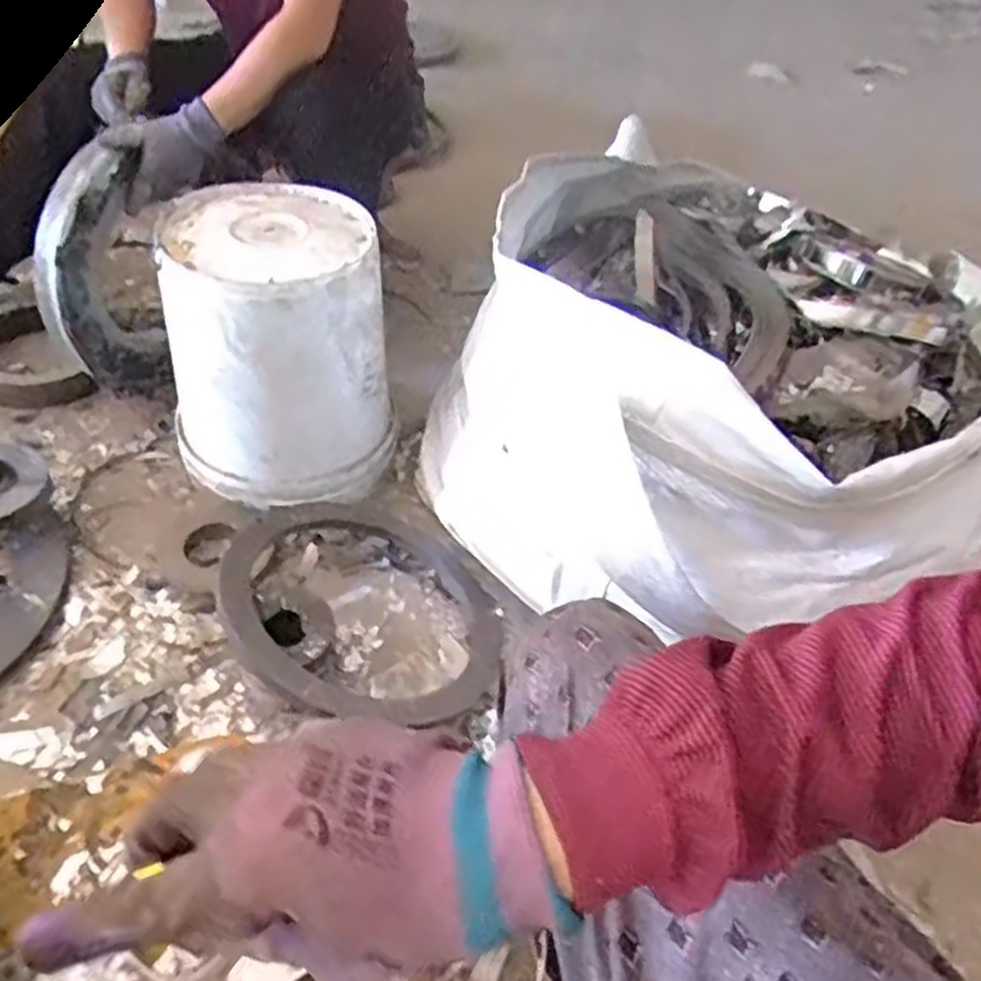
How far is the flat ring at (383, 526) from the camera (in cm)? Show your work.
Endpoints: (219, 617), (499, 619)
Physical size ≈ 34.1 cm
Size in the image = sqrt((499 - 219)^2 + (619 - 617)^2) = 280 px
Focal length ≈ 820 px
Distance = focal length * physical size / size in the image = 820 * 34.1 / 280 = 99.9 cm
